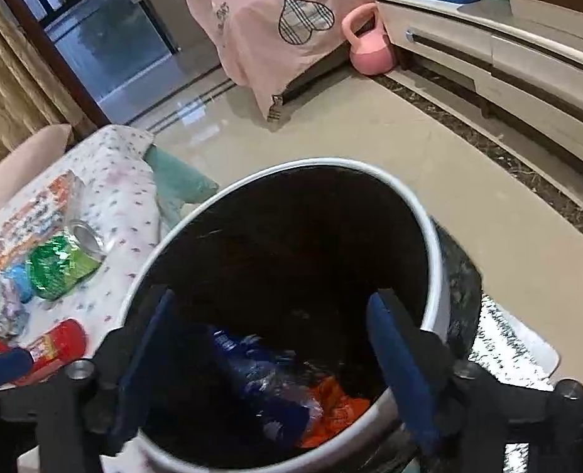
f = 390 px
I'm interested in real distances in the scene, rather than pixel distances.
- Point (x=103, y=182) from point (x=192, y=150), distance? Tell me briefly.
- Point (x=103, y=182) and point (x=192, y=150) are 1.19 m apart.
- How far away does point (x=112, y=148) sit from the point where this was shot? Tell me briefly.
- The z-distance from the camera to point (x=112, y=148) is 0.57 m.
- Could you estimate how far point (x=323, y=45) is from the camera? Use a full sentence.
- From where the picture was taken, point (x=323, y=45) is about 1.29 m away.
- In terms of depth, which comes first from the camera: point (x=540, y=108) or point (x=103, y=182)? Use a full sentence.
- Of point (x=540, y=108) and point (x=103, y=182), the one in front from the camera's view is point (x=103, y=182).
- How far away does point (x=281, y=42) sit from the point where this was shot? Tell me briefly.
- The z-distance from the camera to point (x=281, y=42) is 1.27 m.
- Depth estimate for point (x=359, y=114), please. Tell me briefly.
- The range from the camera to point (x=359, y=114) is 1.25 m.
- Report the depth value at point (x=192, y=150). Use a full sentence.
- Relative to the camera, point (x=192, y=150) sits at a depth of 1.63 m.
